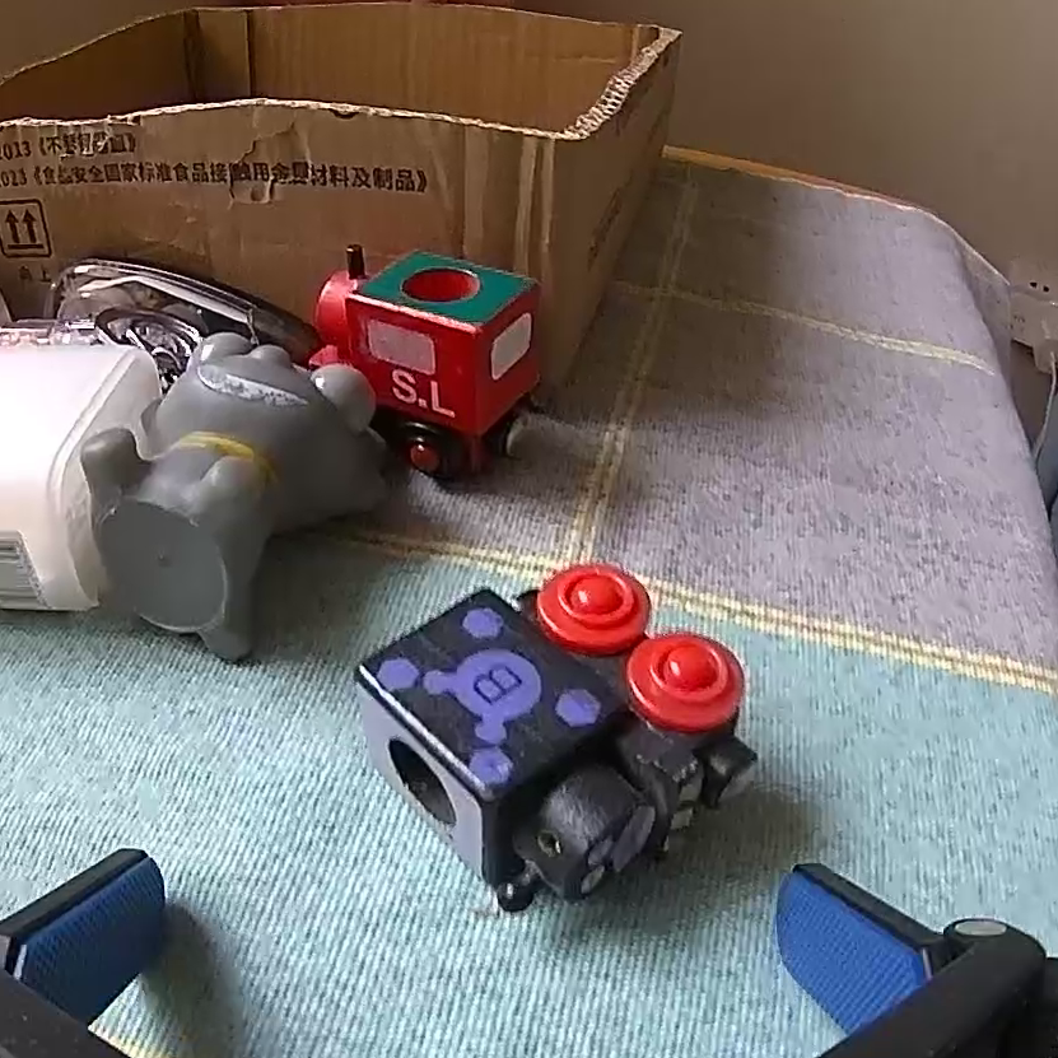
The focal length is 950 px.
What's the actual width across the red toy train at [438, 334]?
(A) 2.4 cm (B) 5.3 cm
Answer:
B
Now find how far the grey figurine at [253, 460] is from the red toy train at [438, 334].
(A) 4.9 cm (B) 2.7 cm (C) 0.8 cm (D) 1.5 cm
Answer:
A
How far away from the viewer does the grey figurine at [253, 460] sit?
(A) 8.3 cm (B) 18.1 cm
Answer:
B
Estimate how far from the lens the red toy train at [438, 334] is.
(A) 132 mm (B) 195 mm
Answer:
B
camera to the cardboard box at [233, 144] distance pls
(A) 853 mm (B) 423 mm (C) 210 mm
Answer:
C
